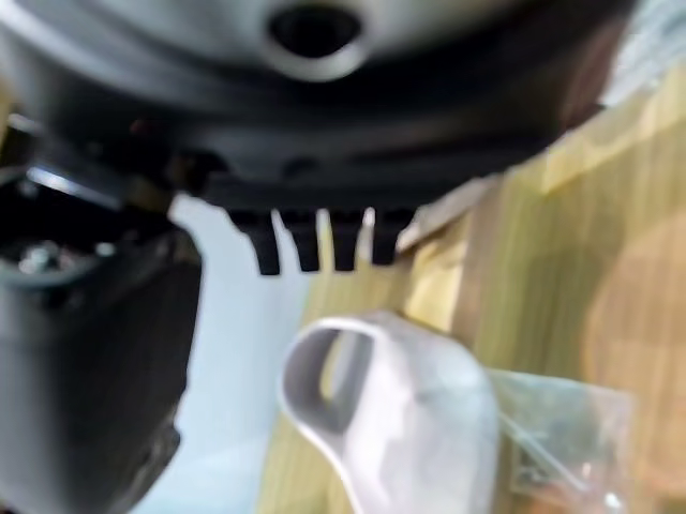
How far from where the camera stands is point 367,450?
0.155 m

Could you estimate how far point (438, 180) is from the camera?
62 millimetres

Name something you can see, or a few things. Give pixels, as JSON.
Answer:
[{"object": "small clear plastic bag", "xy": [557, 429]}]

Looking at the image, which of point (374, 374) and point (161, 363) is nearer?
point (161, 363)

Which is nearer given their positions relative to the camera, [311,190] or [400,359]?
[311,190]

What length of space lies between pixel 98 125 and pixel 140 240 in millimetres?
22

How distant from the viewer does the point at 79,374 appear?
0.202 feet

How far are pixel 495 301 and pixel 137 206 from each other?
150mm

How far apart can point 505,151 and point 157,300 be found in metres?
0.075

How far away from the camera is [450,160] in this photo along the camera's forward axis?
56mm

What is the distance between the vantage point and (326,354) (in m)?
0.241

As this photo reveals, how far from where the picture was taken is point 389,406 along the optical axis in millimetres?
143

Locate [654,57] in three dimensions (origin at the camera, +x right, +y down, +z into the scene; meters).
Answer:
(0.154, -0.102, 0.152)

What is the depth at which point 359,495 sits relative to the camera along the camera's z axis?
0.144 m

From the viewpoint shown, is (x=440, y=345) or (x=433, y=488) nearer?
(x=433, y=488)

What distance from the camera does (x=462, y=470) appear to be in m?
0.114

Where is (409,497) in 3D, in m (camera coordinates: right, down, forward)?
(0.026, 0.083, 0.116)

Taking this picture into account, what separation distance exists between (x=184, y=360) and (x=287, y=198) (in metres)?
0.055
